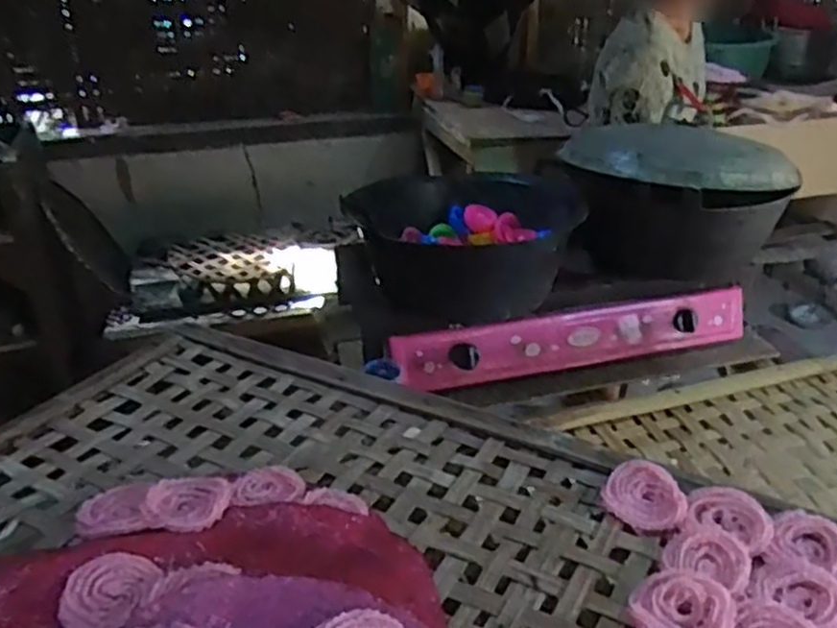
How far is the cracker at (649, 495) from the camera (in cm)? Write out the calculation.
Endpoints: (600, 496), (686, 496)
Actual size ≈ 8.1 cm
Size in the image = 686 - 600 = 86 px
Focal length ≈ 740 px
Distance from the camera = focal length · actual size / size in the image = 740 · 8.1 / 86 = 69.7 cm
